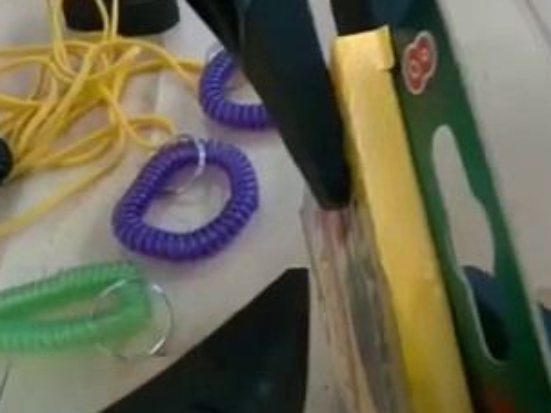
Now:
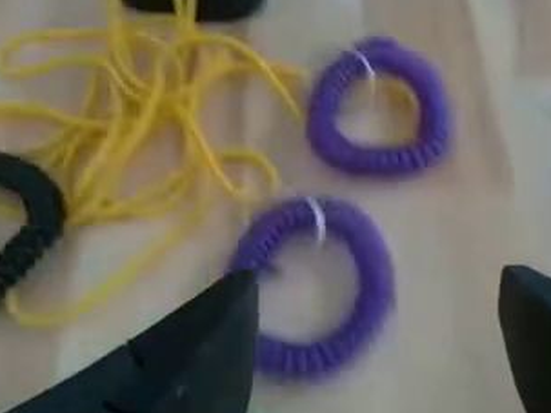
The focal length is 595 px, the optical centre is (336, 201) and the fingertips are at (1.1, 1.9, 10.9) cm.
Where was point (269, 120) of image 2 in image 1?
[175, 97]
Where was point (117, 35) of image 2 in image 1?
[57, 42]
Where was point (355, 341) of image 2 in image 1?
[226, 232]
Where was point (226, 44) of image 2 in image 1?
[141, 46]
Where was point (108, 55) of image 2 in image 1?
[49, 55]
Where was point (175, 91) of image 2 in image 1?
[98, 75]
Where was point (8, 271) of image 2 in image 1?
out of view
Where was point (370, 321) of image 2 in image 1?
[238, 218]
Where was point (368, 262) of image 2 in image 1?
[237, 181]
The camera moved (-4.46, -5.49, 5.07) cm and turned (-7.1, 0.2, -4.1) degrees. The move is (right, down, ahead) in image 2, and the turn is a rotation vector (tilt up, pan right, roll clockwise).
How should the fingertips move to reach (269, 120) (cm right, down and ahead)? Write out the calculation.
In image 1: (175, 97)
Lens distortion: small
Corrected for the turn = (175, 97) rotated by (7.1, -0.2, 4.1) degrees = (178, 7)
Parallax in y = 7 - 120 = -113 px
Pixels from centre = 7 - 201 = -194 px
Depth = (focal length · move down - pixels from centre · move ahead) / parallax = (595 · (-5.49) - (-194) · 5.07) / (-113) = (-3266.55 - (-983.58)) / (-113) = -2282.97 / (-113) = 20.2 cm
Right of the camera = (x - centre x) · depth / focal length = (269 - 336) · 20.2 / 595 = -2.3 cm
Down from the camera = (y - centre y) · depth / focal length = (120 - 201) · 20.2 / 595 = -2.7 cm
From the fingertips = (right, down, depth) - fingertips = (-2.3, -2.7, 20.2) - (1.1, 1.9, 10.9) = (-3.4, -4.6, 9.3) cm
Would closing now pinch that exact spot? no
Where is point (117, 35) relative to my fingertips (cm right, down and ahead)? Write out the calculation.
In image 1: (57, 42)
Lens distortion: small
Corrected for the turn = (57, 42) rotated by (7.1, -0.2, 4.1) degrees = (57, -61)
Parallax in y = -61 - 35 = -96 px
Pixels from centre = -61 - 201 = -262 px
Depth = (focal length · move down - pixels from centre · move ahead) / parallax = (595 · (-5.49) - (-262) · 5.07) / (-96) = (-3266.55 - (-1328.34)) / (-96) = -1938.21 / (-96) = 20.2 cm
Right of the camera = (x - centre x) · depth / focal length = (117 - 336) · 20.2 / 595 = -7.4 cm
Down from the camera = (y - centre y) · depth / focal length = (35 - 201) · 20.2 / 595 = -5.6 cm
From the fingertips = (right, down, depth) - fingertips = (-7.4, -5.6, 20.2) - (1.1, 1.9, 10.9) = (-8.5, -7.5, 9.3) cm
Would closing now pinch that exact spot? no
